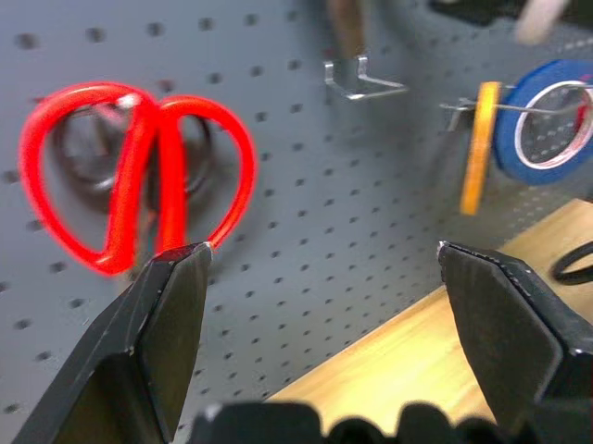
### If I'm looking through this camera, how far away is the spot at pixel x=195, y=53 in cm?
Approximately 17.3 cm

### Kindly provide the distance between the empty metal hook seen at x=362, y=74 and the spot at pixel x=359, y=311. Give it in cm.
Approximately 22.0 cm

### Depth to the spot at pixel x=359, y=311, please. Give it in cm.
Approximately 35.4 cm

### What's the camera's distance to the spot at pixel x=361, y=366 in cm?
Approximately 34.9 cm

